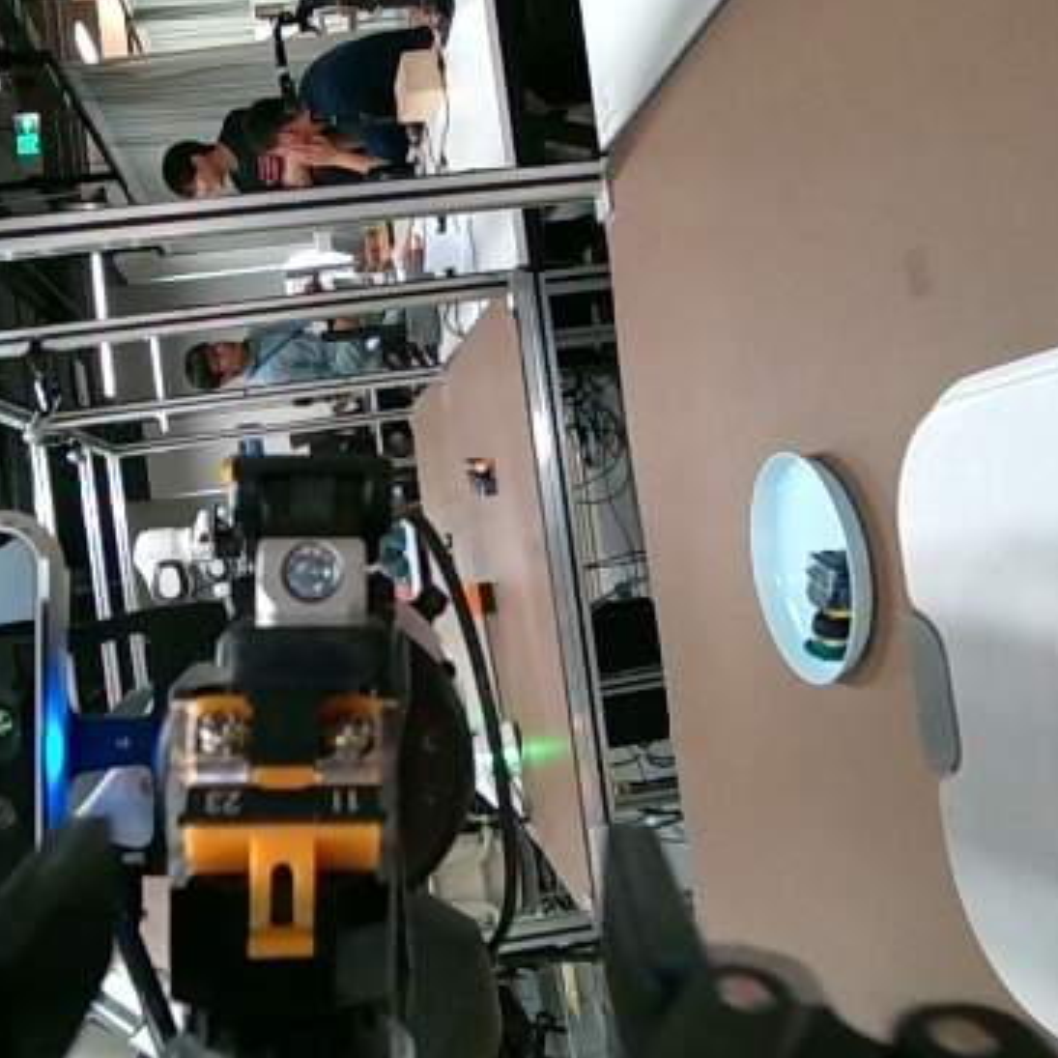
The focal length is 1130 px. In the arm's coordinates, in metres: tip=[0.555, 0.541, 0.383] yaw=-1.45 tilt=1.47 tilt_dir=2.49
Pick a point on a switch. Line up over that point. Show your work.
Switch: pixel (279, 865)
Going straight down, the gripper lands at: (362, 870)
Gap right in the picture ≈ -0.003 m
Gap up in the picture ≈ 0.002 m
Picture right, in the arm's axes = (cos(yaw), sin(yaw)) = (cos(-1.45), sin(-1.45)) = (0.121, -0.993)
Picture up, in the arm's axes = (-sin(yaw), cos(yaw)) = (0.993, 0.121)
Move = gap right × picture right + gap up × picture up = -0.003 × (0.121, -0.993) + 0.002 × (0.993, 0.121) = (0.002, 0.003) m
Target = tip + move = (0.555, 0.541) + (0.002, 0.003) = (0.557, 0.544) m
Distance to move = √(0.002² + 0.003²) = 0.004 m
Lined up before moving (within 0.02 m)? 0.004 < 0.02, so yes
